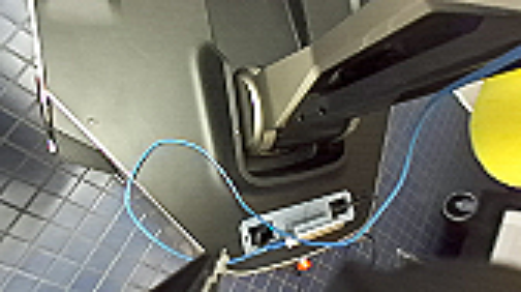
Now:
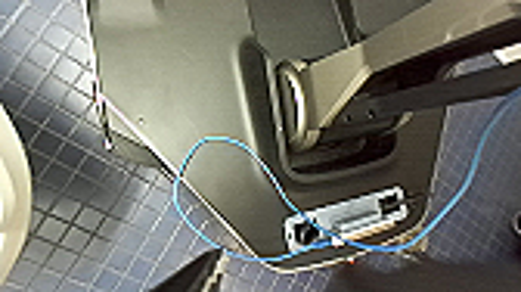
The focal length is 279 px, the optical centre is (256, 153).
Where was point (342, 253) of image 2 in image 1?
[296, 253]
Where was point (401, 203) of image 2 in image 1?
[349, 206]
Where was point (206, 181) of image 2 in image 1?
[161, 185]
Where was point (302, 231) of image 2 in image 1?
[258, 234]
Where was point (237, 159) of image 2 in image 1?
[193, 163]
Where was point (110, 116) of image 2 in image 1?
[55, 115]
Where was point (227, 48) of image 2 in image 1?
[187, 52]
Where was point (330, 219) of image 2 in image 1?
[283, 221]
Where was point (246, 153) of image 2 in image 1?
[203, 156]
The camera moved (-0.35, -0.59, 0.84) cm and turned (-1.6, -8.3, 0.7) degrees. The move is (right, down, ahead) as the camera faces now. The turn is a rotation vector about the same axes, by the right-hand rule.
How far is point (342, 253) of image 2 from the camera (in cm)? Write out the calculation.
In image 1: (296, 253)
Lens distortion: small
Without the rotation = (296, 253) rotated by (1.6, 8.3, -0.7) degrees = (339, 247)
Shift in y = 247 − 253 = -6 px, too small to triangulate
Estimated depth ≈ 42.4 cm
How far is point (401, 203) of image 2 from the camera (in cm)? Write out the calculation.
In image 1: (349, 206)
Lens distortion: small
Without the rotation = (349, 206) rotated by (1.6, 8.3, -0.7) degrees = (397, 200)
Shift in x = 397 − 401 = -4 px, too small to triangulate
Estimated depth ≈ 46.4 cm
